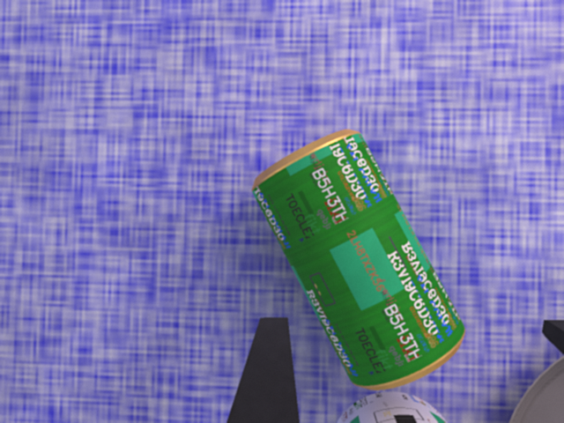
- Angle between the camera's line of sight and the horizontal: 87 degrees
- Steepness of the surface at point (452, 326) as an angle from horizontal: 49 degrees
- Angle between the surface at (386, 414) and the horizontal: 88 degrees
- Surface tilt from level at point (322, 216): 12 degrees
